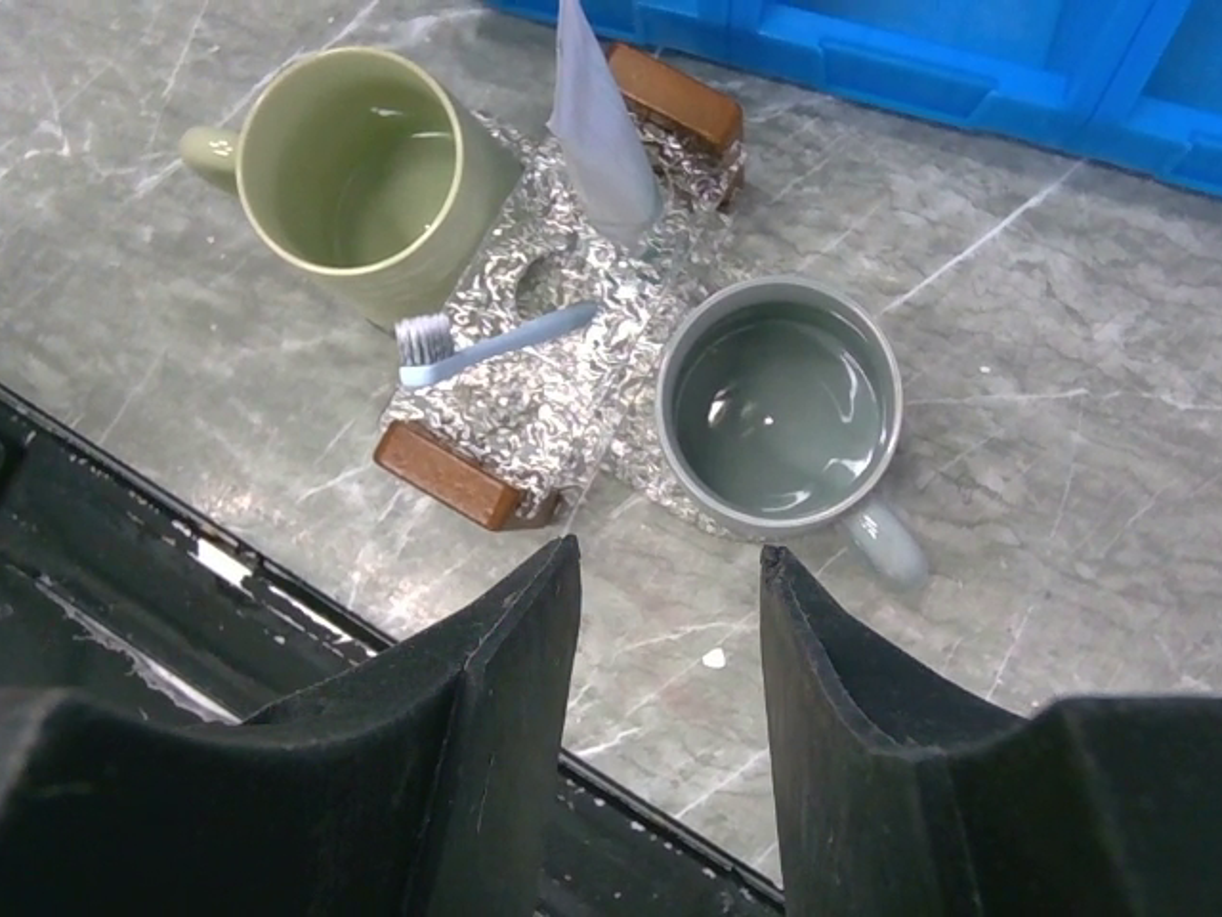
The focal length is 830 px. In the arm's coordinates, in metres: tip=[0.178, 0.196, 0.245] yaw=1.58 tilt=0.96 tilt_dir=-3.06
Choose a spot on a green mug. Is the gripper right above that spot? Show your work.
Green mug: at (369, 176)
Where the gripper would land: (739, 537)
Offset right in the image ~ -0.171 m
Offset up in the image ~ 0.168 m
Image right, in the arm's axes = (cos(yaw), sin(yaw)) = (cos(1.58), sin(1.58)) = (-0.009, 1.000)
Image up, in the arm's axes = (-sin(yaw), cos(yaw)) = (-1.000, -0.009)
Move = offset right * image right + offset up * image up = -0.171 * (-0.009, 1.000) + 0.168 * (-1.000, -0.009) = (-0.166, -0.173) m
Goal = tip + move = (0.178, 0.196) + (-0.166, -0.173) = (0.012, 0.023) m
Distance to move = sqrt((-0.166)**2 + (-0.173)**2) = 0.240 m
Lined up (within 0.02 m)? 0.240 >= 0.02, so no
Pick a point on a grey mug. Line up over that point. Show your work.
Grey mug: at (779, 371)
Where the gripper would land: (739, 537)
Offset right in the image ~ 0.020 m
Offset up in the image ~ 0.074 m
Image right, in the arm's axes = (cos(yaw), sin(yaw)) = (cos(1.58), sin(1.58)) = (-0.009, 1.000)
Image up, in the arm's axes = (-sin(yaw), cos(yaw)) = (-1.000, -0.009)
Move = offset right * image right + offset up * image up = 0.020 * (-0.009, 1.000) + 0.074 * (-1.000, -0.009) = (-0.074, 0.019) m
Goal = tip + move = (0.178, 0.196) + (-0.074, 0.019) = (0.104, 0.215) m
Distance to move = sqrt((-0.074)**2 + 0.019**2) = 0.076 m
Already lined up (within 0.02 m)? 0.076 >= 0.02, so no
